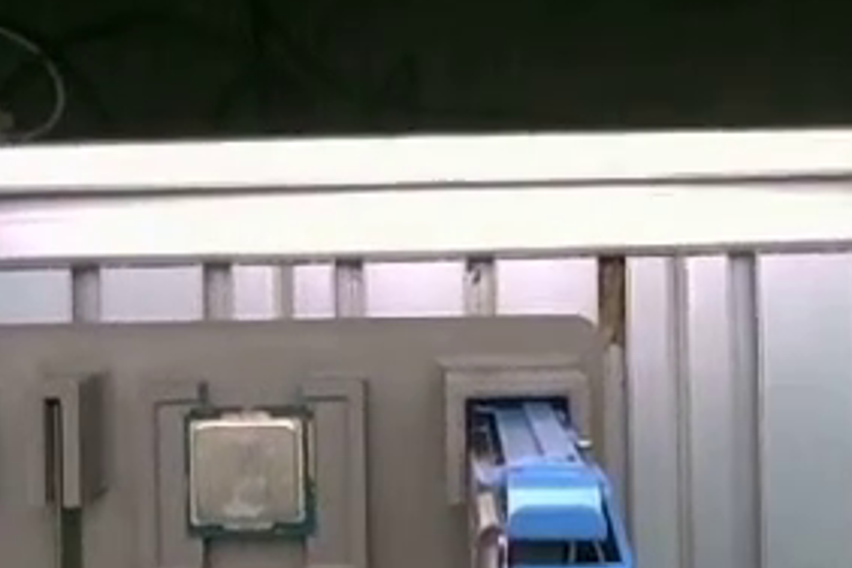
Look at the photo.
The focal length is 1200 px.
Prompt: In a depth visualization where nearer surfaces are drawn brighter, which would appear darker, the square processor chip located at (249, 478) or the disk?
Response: the square processor chip

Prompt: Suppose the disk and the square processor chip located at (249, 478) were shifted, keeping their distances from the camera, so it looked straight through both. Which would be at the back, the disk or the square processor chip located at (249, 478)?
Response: the square processor chip

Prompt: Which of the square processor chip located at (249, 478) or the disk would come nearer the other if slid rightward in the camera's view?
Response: the square processor chip

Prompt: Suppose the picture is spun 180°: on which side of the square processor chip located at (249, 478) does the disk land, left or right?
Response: left

